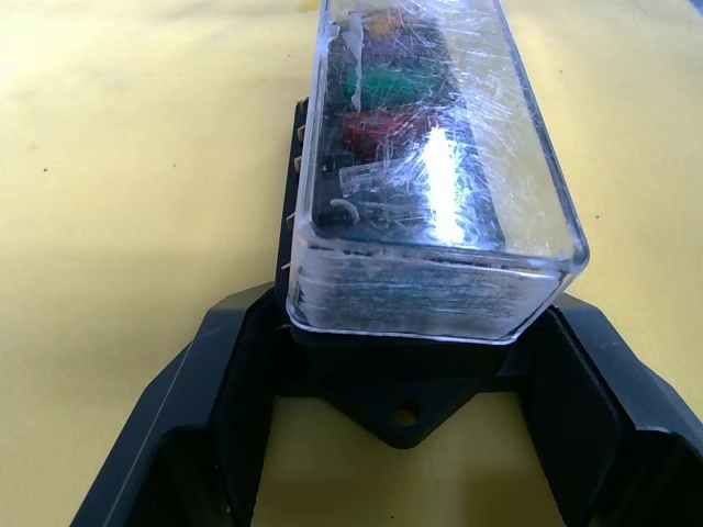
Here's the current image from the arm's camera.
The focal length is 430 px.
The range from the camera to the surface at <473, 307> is 6.4 centimeters.
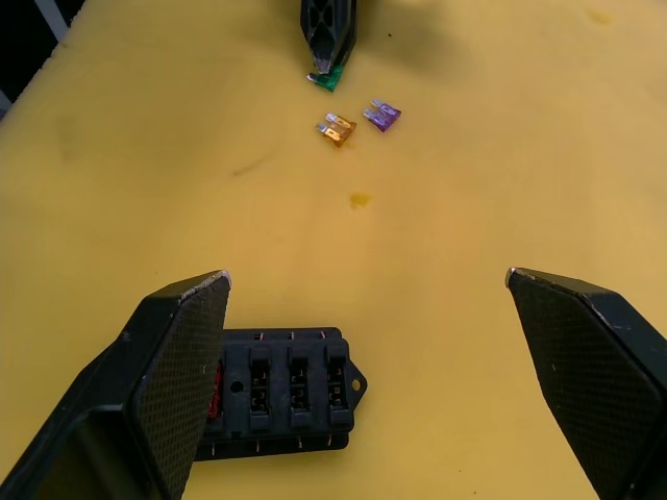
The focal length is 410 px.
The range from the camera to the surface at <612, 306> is 7.1 centimeters.
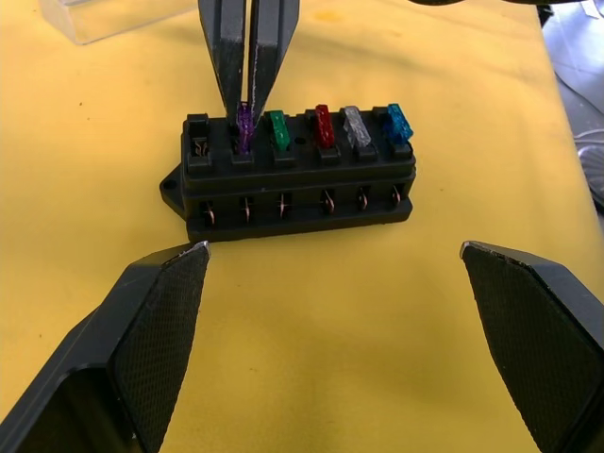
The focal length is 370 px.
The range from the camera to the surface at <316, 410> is 11.8 centimeters.
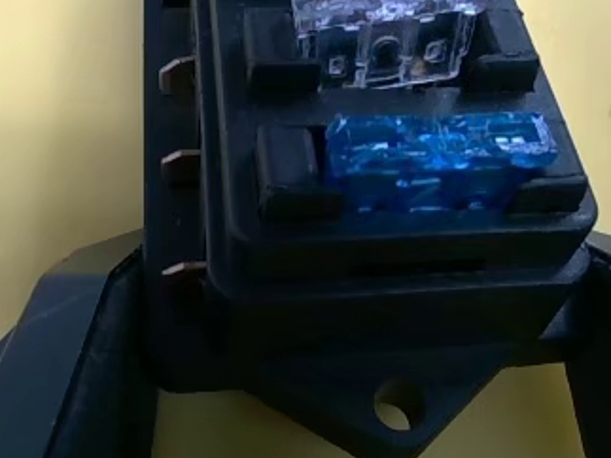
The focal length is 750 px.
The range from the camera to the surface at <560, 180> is 7.0 centimeters.
